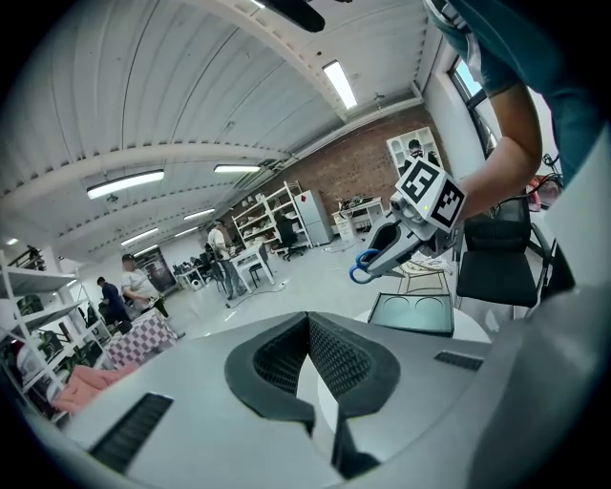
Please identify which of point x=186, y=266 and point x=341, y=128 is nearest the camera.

point x=341, y=128

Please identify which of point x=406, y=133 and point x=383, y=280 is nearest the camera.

point x=383, y=280

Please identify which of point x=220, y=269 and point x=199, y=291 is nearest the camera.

point x=220, y=269

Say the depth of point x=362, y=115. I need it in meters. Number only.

2.77

